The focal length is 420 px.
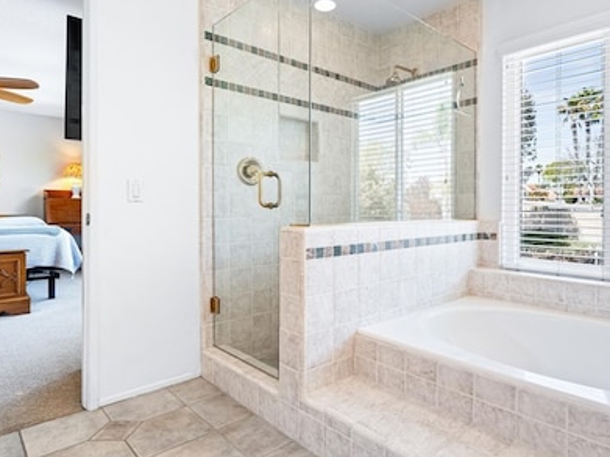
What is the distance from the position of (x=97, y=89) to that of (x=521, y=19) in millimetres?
2459

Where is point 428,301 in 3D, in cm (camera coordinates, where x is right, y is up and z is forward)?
(71, -41, 232)

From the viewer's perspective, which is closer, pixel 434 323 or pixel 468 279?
pixel 434 323

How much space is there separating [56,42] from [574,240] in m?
4.63

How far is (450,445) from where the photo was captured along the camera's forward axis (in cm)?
141

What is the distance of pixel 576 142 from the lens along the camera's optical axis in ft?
7.20

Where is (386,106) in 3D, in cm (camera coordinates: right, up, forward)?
(52, 77, 255)

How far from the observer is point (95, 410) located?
2.24 metres

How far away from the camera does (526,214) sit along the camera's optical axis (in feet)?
8.10

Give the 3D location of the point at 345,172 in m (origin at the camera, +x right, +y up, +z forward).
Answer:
(0.24, 0.32, 2.32)

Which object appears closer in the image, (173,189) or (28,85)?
(173,189)

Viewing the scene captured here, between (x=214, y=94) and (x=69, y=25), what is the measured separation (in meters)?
0.79

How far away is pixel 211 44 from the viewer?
253cm

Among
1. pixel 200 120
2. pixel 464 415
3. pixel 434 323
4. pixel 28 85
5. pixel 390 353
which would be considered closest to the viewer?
pixel 464 415

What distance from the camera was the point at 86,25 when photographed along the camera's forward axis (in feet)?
7.11

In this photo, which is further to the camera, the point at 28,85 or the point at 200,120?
the point at 28,85

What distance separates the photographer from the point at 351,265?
196 cm

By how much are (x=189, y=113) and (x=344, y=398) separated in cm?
175

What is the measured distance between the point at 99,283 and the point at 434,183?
1.96m

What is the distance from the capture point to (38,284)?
5.98 m

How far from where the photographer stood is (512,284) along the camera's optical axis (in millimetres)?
2430

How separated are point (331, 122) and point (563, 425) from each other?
1761 millimetres

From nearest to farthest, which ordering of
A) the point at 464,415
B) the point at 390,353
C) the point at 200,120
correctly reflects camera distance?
the point at 464,415
the point at 390,353
the point at 200,120
